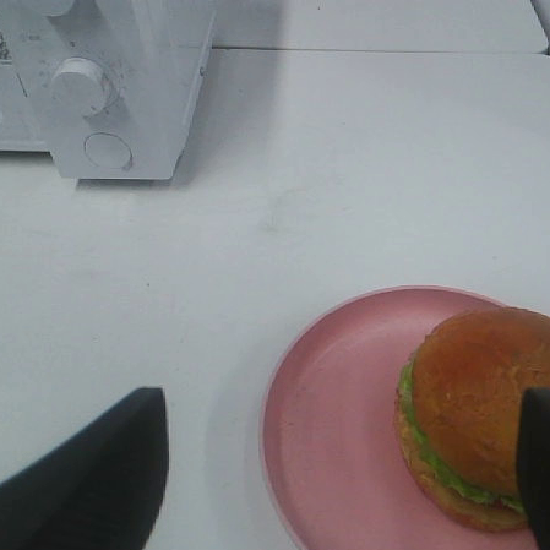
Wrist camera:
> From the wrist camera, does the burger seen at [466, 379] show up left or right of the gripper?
right
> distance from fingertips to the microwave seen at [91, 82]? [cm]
39.1
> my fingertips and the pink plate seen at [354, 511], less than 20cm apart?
no
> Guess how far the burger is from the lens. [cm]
30.4
